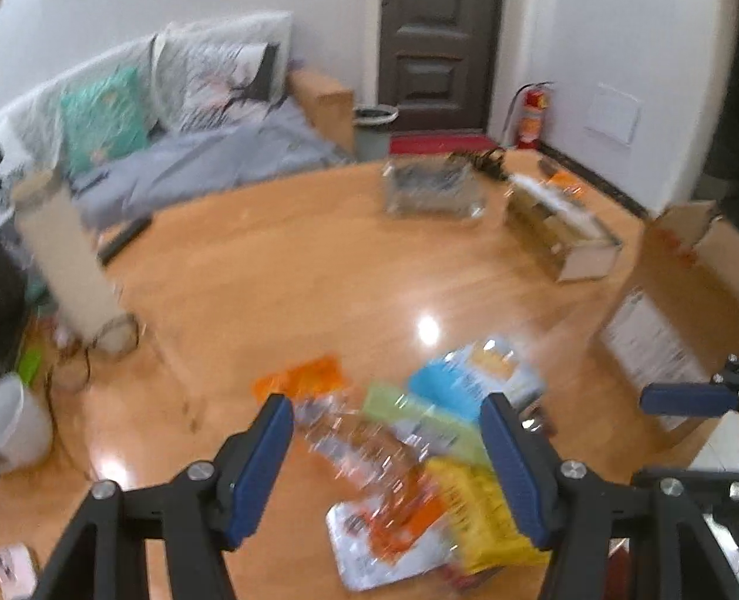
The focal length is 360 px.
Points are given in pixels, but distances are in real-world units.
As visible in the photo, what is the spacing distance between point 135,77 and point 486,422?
161.0 centimetres

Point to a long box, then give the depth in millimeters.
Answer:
(560, 225), 391 millimeters

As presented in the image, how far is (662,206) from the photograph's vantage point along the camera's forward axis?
129.8cm

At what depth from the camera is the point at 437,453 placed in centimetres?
23.9

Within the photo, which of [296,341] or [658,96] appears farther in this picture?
[658,96]

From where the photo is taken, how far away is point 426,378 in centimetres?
27.9

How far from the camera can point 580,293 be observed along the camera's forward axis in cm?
39.6

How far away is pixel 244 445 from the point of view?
8.6cm

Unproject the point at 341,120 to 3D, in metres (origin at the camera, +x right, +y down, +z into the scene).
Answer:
(-0.088, -0.537, 0.985)

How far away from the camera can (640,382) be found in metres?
0.265

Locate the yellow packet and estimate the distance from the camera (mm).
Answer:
(483, 519), 182 mm

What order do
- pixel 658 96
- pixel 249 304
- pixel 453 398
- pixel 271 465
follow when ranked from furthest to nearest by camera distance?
1. pixel 658 96
2. pixel 249 304
3. pixel 453 398
4. pixel 271 465

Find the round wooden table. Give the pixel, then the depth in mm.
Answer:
(284,284), 404 mm

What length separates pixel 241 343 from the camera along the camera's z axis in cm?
34.1

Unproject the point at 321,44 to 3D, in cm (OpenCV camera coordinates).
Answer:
(-23.9, -119.4, 136.7)

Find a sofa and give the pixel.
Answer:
(184,131)

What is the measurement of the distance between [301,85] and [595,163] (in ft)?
5.215

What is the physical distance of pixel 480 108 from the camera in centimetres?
210.8

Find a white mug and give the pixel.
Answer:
(13, 425)

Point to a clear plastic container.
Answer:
[430, 190]

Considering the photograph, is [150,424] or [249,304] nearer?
[150,424]

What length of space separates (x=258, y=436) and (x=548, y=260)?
42.7cm

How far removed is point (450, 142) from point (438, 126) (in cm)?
17.8
